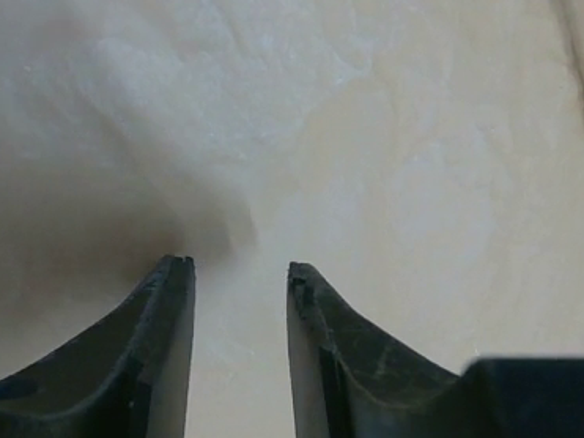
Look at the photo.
Operator: Work out how far the point located at (219, 51) is from the camera's viewpoint. Reply in plain English.
Robot: The camera is separated from the point located at (219, 51) by 133 millimeters.
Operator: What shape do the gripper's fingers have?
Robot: Tapered, narrowing towards the tips
Operator: Which sits in front relative to the camera, the spot at pixel (104, 8) or the spot at pixel (362, 84)? Reply in plain English.
Robot: Of the spot at pixel (104, 8) and the spot at pixel (362, 84), the shallower in depth is the spot at pixel (104, 8).
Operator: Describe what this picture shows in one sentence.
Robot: Two dark gripper fingers reach in from the bottom of the view over a pale, cream-coloured, slightly wrinkled surface with a soft shadow on the left.
Operator: Find the real distance, not the image one, between the spot at pixel (408, 166) and the point located at (219, 51). Reply in plain English.
Robot: The distance of the spot at pixel (408, 166) from the point located at (219, 51) is about 77 millimeters.
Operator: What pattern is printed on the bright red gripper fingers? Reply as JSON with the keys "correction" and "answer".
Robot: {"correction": "The gripper fingers are black or dark grey, not bright red.", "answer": "No printed pattern is visible on them."}
